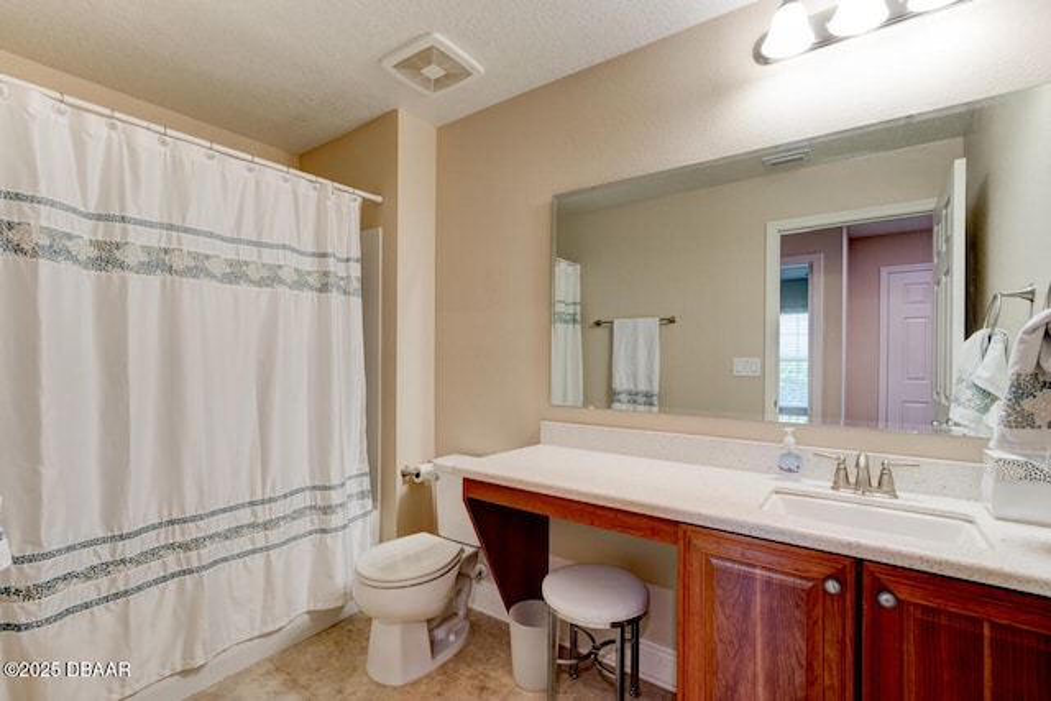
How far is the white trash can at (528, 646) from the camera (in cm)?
175.5
